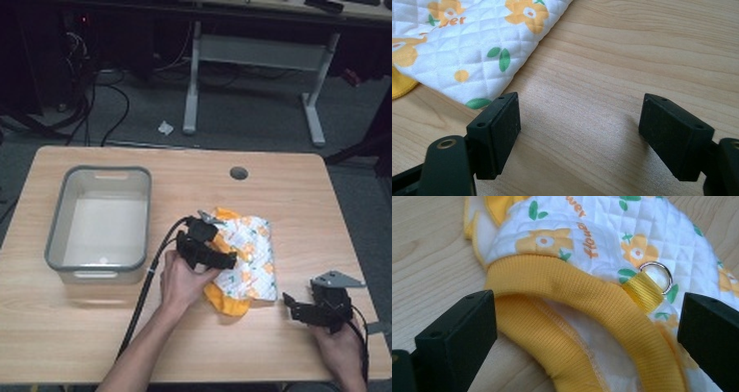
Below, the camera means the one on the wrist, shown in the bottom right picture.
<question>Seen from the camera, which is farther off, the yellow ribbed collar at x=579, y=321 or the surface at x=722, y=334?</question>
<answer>The yellow ribbed collar at x=579, y=321.</answer>
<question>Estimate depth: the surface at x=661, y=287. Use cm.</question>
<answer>Roughly 15.4 centimetres.</answer>
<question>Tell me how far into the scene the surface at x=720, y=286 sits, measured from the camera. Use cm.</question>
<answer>Roughly 14.7 centimetres.</answer>
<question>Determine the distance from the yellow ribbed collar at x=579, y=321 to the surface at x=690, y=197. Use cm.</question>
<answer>Roughly 18.7 centimetres.</answer>
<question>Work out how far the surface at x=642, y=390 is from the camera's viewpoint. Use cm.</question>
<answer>Roughly 10.5 centimetres.</answer>
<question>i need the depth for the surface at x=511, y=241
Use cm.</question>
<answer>Roughly 11.8 centimetres.</answer>
